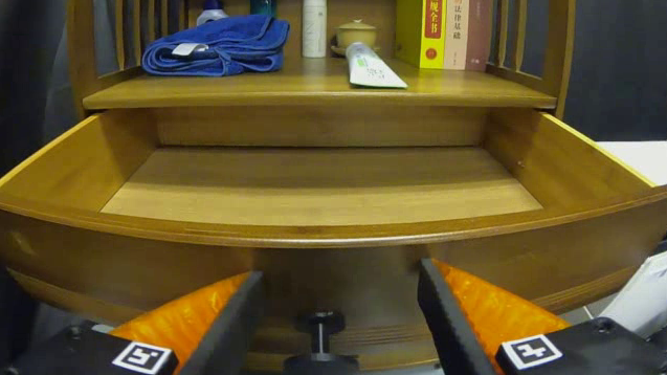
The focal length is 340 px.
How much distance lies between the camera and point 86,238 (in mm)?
153

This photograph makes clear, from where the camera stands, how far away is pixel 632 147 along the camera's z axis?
583mm

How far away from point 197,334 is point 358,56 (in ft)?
1.382

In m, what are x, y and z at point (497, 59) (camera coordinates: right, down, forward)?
(0.282, -0.241, 0.497)

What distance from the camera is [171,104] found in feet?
1.106

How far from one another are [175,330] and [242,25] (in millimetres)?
509

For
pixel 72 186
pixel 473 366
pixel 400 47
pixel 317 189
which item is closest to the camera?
pixel 473 366

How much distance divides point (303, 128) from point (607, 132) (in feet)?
4.149

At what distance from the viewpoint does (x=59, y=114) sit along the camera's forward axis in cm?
83.2

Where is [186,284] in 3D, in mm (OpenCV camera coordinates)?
(-78, 62, 167)

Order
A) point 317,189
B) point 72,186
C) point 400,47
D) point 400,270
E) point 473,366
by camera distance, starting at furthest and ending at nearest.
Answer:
point 400,47 → point 317,189 → point 72,186 → point 400,270 → point 473,366

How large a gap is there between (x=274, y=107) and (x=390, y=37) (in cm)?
35.6

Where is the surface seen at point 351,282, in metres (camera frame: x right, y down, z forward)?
(0.008, 0.054, 0.164)

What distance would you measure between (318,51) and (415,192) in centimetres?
38.7

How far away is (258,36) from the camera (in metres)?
0.453

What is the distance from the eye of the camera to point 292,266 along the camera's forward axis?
15.7cm

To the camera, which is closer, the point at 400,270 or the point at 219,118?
the point at 400,270

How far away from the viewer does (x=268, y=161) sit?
494 millimetres

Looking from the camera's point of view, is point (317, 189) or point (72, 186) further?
point (317, 189)

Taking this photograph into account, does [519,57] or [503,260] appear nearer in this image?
[503,260]

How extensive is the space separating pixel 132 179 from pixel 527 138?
0.551 meters

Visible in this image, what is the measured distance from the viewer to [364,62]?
40.3 centimetres

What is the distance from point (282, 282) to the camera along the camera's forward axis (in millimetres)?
163
